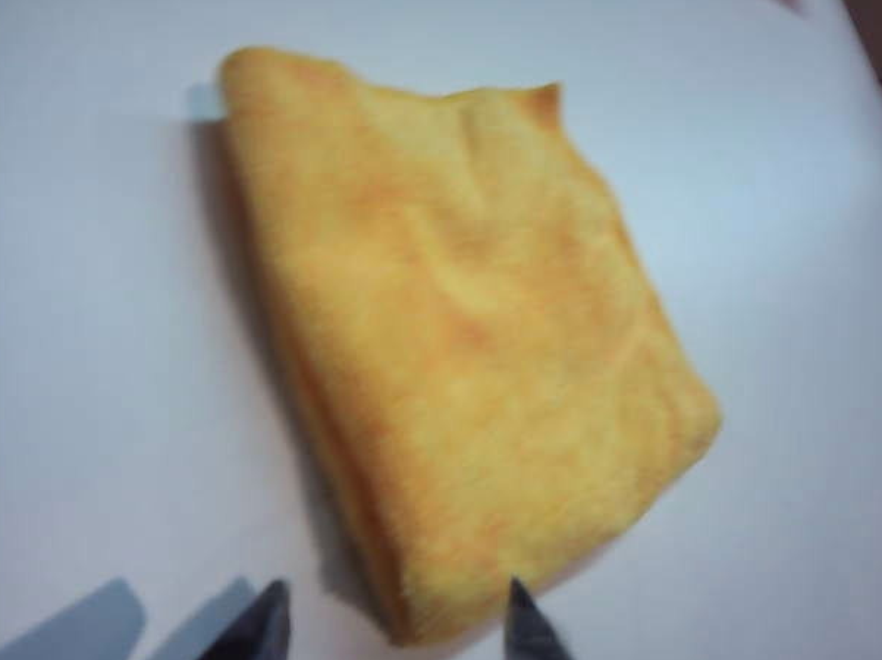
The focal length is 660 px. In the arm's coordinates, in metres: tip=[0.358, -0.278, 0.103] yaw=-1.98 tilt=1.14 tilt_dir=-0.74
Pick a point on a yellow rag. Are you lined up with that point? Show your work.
Yellow rag: at (458, 330)
Going straight down, the gripper lands at: (225, 644)
Offset right in the image ≈ 0.043 m
Offset up in the image ≈ 0.084 m
Image right, in the arm's axes = (cos(yaw), sin(yaw)) = (cos(-1.98), sin(-1.98)) = (-0.398, -0.917)
Image up, in the arm's axes = (-sin(yaw), cos(yaw)) = (0.917, -0.398)
Move = offset right · image right + offset up · image up = 0.043 · (-0.398, -0.917) + 0.084 · (0.917, -0.398) = (0.060, -0.073) m
Target = tip + move = (0.358, -0.278) + (0.060, -0.073) = (0.418, -0.351) m
Distance to move = √(0.060² + (-0.073)²) = 0.094 m
Lined up (within 0.02 m)? 0.094 ≥ 0.02, so no
